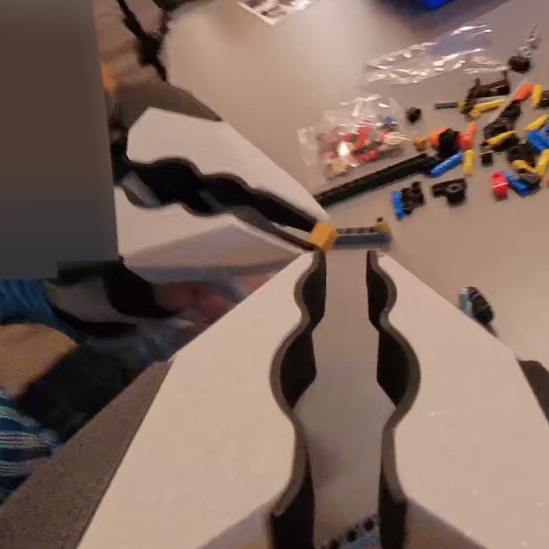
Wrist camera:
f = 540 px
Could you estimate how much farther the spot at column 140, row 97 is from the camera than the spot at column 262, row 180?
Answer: approx. 6.0 cm
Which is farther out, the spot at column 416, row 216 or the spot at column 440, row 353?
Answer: the spot at column 416, row 216
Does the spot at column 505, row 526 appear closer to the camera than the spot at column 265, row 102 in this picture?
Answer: yes
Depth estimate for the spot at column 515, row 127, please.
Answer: approx. 35.2 cm
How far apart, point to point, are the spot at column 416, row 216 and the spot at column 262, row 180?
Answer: approx. 18.4 cm
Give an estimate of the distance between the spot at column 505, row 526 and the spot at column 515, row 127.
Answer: approx. 34.6 cm
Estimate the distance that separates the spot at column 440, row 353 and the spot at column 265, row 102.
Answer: approx. 48.5 cm
